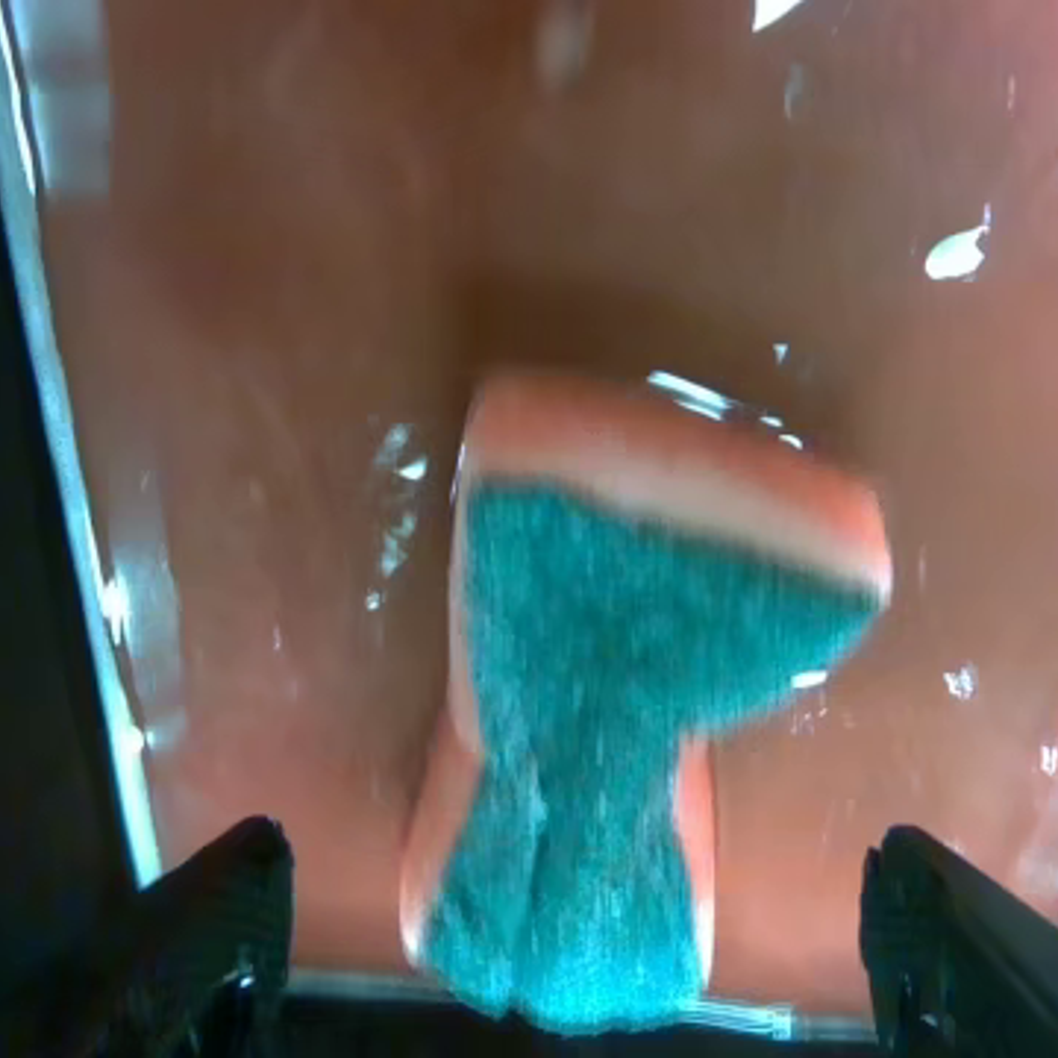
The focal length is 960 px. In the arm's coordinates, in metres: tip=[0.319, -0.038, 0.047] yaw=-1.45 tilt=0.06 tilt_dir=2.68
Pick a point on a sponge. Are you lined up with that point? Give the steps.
Sponge: pixel (674, 568)
Where the gripper would land: (583, 698)
Offset right in the image: about 0.010 m
Offset up in the image: about 0.019 m
Image right, in the arm's axes = (cos(yaw), sin(yaw)) = (cos(-1.45), sin(-1.45)) = (0.121, -0.993)
Image up, in the arm's axes = (-sin(yaw), cos(yaw)) = (0.993, 0.121)
Move = offset right * image right + offset up * image up = 0.010 * (0.121, -0.993) + 0.019 * (0.993, 0.121) = (0.020, -0.008) m
Goal = tip + move = (0.319, -0.038) + (0.020, -0.008) = (0.339, -0.046) m
Length of the move = sqrt(0.020^2 + (-0.008)^2) = 0.022 m
Lined up (within 0.02 m)? 0.022 >= 0.02, so no
